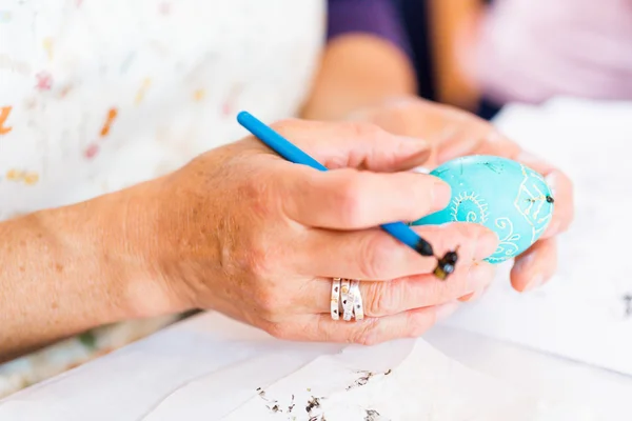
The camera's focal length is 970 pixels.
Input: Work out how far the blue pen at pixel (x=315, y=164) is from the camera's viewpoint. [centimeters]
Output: Approximately 42.5 centimeters.
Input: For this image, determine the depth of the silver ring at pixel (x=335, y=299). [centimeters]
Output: Approximately 41.1 centimeters.
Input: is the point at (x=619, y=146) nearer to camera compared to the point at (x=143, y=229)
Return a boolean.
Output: False
